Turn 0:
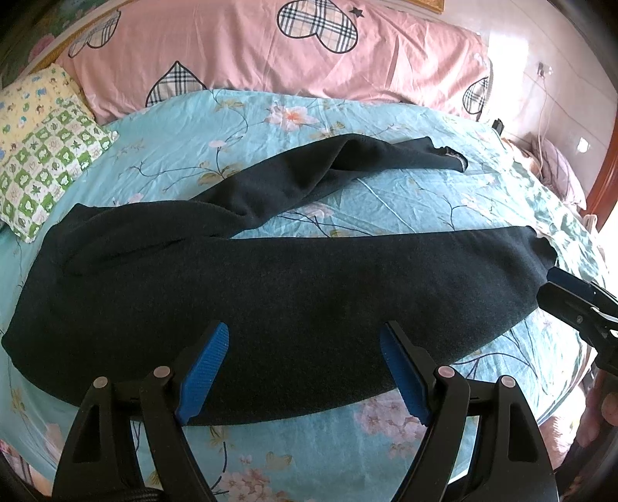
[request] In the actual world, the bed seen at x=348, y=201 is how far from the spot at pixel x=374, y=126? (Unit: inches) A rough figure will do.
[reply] 10
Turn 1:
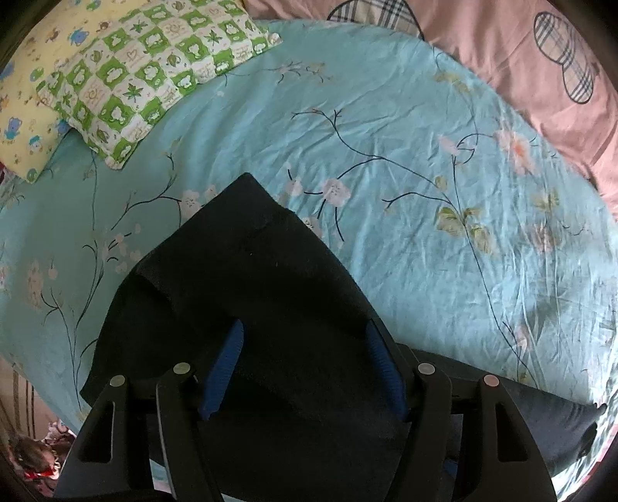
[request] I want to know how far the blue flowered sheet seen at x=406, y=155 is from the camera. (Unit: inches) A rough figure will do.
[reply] 9
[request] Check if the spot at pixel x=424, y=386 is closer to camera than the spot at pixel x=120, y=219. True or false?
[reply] True.
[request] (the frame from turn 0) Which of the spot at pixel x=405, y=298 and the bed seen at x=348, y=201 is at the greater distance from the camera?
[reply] bed seen at x=348, y=201
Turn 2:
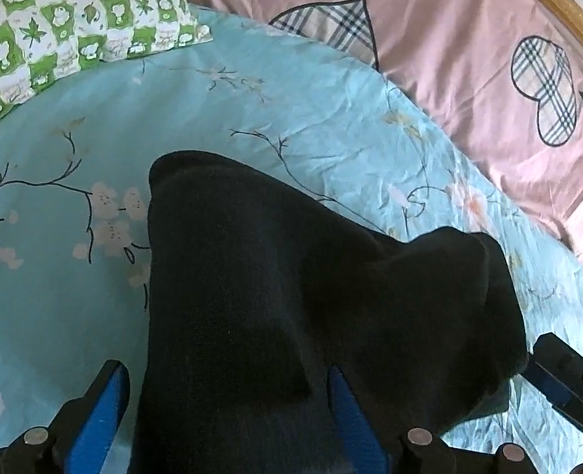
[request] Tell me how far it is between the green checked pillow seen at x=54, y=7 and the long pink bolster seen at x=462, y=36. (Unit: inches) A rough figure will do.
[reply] 21
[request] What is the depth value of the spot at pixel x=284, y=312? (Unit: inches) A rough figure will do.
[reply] 5
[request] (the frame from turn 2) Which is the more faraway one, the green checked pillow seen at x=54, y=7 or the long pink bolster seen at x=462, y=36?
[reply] long pink bolster
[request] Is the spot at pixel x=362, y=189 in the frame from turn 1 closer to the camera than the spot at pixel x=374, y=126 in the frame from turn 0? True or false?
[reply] True.
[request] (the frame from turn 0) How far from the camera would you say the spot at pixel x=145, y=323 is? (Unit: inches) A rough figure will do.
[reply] 6
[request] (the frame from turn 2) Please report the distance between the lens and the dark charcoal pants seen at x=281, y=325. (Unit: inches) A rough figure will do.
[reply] 5
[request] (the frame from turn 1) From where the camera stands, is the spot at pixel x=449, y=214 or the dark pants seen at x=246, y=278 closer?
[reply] dark pants seen at x=246, y=278
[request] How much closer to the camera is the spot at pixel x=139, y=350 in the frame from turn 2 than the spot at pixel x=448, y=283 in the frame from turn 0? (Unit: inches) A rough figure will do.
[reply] 1
